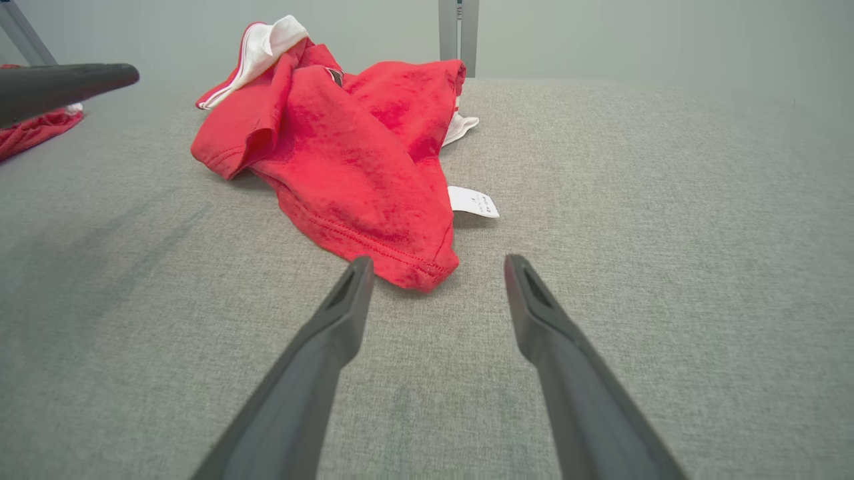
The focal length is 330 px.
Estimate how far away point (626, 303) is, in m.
0.178
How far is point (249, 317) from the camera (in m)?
0.184
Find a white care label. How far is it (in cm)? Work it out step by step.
Location: (472, 202)
Opposite edges: (450, 197), (495, 206)
Span in the image = √((495 − 450)² + (206 − 197)²) = 46 px
True span ≈ 3.0 cm
Distance from the camera = focal length × true span ÷ span in the image = 330 × 3.0 ÷ 46 = 21.5 cm
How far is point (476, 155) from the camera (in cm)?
26.9
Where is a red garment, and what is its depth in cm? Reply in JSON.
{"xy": [339, 144], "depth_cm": 21.7}
